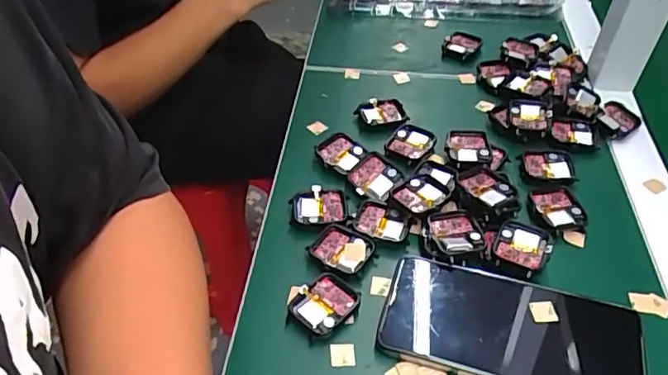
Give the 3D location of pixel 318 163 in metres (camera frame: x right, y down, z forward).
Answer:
(-0.013, -0.021, 0.473)

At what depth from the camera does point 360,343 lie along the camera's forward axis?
0.356 metres

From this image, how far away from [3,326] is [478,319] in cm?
26.9

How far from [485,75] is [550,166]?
14.0 centimetres

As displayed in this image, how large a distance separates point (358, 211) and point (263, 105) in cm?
30.8

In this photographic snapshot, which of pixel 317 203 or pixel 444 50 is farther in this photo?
pixel 444 50

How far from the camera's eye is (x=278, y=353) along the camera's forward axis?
14.00 inches

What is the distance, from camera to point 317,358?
0.353 m

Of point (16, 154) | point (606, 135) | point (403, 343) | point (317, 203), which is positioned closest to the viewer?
point (16, 154)

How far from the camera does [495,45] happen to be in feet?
1.966

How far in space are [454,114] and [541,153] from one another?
3.70 inches

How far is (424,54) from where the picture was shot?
597 millimetres

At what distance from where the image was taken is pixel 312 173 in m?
0.463

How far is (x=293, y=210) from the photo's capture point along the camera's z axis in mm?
438

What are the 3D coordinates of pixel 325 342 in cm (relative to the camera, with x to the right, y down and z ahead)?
(-0.6, 10.3, 35.7)

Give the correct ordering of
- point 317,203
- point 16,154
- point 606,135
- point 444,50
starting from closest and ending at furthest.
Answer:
1. point 16,154
2. point 317,203
3. point 606,135
4. point 444,50

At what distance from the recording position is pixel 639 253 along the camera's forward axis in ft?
1.300

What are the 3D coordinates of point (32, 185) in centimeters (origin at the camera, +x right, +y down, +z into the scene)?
(-14.2, -0.1, 25.5)

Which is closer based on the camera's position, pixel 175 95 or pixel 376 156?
pixel 376 156

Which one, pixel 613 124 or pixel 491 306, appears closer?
pixel 491 306

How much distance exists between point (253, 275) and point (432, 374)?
0.146 meters

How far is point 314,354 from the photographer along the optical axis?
0.355m

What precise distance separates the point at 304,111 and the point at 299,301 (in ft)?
0.732
